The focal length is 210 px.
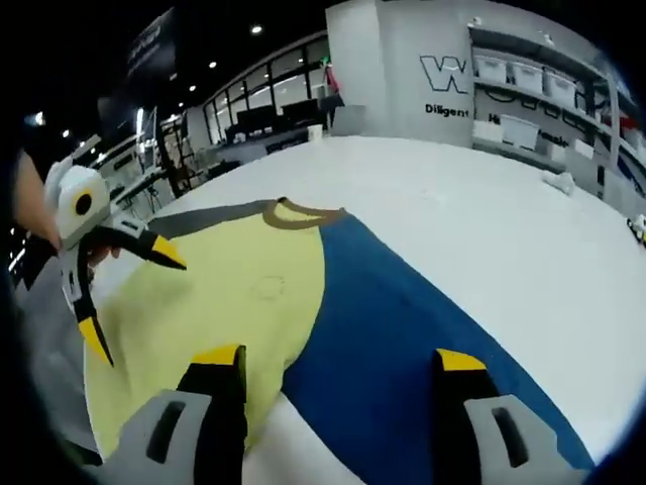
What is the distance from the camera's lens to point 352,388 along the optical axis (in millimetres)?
112

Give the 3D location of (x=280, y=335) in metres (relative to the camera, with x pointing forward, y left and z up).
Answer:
(0.149, 0.041, -0.062)

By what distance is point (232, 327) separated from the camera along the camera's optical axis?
6.27 inches

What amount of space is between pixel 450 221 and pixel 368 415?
0.241 metres

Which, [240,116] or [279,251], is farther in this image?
[240,116]

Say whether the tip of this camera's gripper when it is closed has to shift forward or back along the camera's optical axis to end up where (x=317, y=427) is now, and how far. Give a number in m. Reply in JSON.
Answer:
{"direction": "back", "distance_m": 0.034}

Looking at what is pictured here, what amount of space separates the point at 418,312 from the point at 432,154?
58.9cm

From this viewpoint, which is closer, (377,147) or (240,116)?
(377,147)

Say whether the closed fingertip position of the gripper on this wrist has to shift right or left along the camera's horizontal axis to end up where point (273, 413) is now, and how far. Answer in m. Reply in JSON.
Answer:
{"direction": "left", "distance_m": 0.050}

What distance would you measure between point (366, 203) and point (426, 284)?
0.175m

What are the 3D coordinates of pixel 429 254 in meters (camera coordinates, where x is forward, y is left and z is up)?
(0.204, -0.097, -0.001)

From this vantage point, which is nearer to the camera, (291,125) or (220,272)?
(220,272)

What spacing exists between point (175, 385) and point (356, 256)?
0.687ft

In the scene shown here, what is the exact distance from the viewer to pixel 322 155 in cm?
63.7

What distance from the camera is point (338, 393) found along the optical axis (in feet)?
0.361

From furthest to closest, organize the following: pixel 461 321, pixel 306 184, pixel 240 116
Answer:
pixel 240 116 → pixel 306 184 → pixel 461 321

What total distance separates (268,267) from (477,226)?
260 millimetres

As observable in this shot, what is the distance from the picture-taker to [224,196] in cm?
44.7

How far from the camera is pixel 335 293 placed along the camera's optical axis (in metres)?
0.175

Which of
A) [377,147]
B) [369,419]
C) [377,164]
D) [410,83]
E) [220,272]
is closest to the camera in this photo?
[369,419]

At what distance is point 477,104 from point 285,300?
2.549 metres

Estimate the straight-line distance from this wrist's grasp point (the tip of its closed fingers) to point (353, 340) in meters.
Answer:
0.013

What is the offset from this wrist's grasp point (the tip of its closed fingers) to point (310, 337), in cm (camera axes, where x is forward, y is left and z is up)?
(1.7, 2.9, -0.5)

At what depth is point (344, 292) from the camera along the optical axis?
0.573ft

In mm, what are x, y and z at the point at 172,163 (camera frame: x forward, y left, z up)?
(673, 713, 396)

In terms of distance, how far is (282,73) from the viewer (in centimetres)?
302.6

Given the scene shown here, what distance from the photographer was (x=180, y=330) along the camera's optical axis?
0.158 meters
